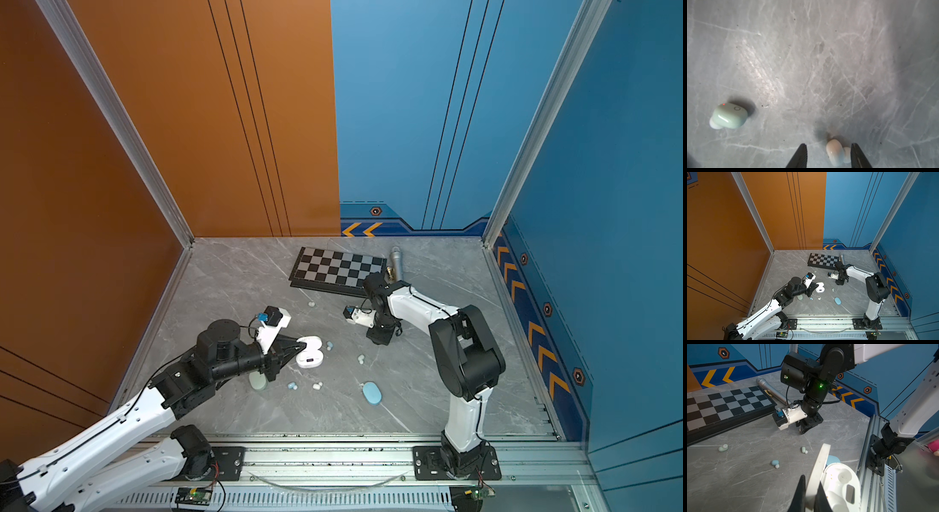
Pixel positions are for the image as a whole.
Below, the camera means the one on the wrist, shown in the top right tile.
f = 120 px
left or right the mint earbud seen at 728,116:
left
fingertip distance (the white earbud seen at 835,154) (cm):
1.4
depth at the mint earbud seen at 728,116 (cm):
8.7
